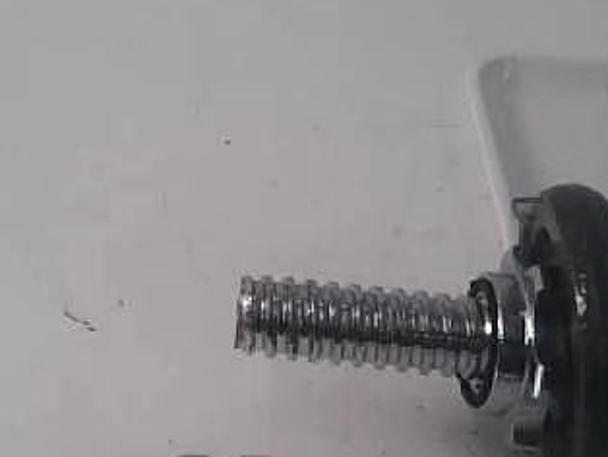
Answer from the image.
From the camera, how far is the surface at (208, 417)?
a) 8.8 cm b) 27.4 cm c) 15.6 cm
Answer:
b
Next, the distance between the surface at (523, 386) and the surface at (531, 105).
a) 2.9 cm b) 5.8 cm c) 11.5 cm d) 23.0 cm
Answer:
d
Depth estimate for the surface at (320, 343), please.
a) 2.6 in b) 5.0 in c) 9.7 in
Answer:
c
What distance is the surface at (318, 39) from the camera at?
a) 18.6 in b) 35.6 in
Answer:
a
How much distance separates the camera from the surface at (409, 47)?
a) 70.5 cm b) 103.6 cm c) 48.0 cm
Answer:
c
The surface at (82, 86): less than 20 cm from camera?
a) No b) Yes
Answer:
a
